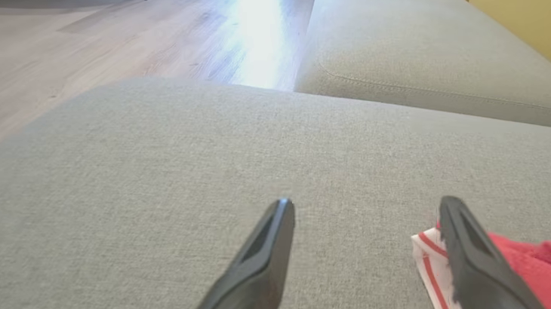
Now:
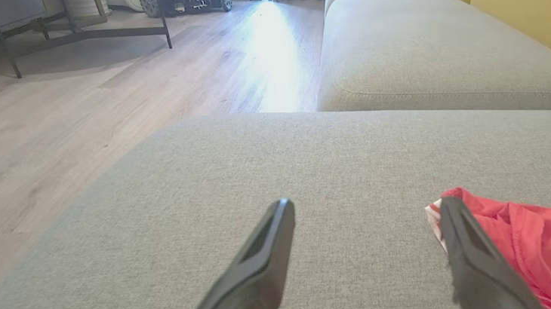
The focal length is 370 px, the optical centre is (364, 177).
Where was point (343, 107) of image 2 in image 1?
[323, 90]
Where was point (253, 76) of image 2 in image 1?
[232, 43]
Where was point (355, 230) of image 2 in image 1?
[317, 254]
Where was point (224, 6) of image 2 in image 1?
out of view
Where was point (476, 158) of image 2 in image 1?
[472, 174]
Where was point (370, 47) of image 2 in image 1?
[361, 29]
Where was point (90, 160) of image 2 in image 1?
[32, 110]
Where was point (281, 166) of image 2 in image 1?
[236, 153]
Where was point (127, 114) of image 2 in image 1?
[84, 64]
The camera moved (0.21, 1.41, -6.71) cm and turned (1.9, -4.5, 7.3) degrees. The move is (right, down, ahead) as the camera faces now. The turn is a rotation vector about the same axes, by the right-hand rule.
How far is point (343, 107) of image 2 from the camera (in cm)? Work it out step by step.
In image 1: (323, 90)
Lens distortion: small
With the camera's turn undone = (323, 90) rotated by (-1.9, 4.5, -7.3) degrees = (343, 107)
Disparity in x = 343 - 343 = 0 px, too small to triangulate
Depth ≈ 67.7 cm
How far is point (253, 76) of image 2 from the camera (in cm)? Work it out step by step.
In image 1: (232, 43)
Lens distortion: small
With the camera's turn undone = (232, 43) rotated by (-1.9, 4.5, -7.3) degrees = (251, 75)
Disparity in x = 251 - 253 = -2 px, too small to triangulate
Depth ≈ 172.0 cm
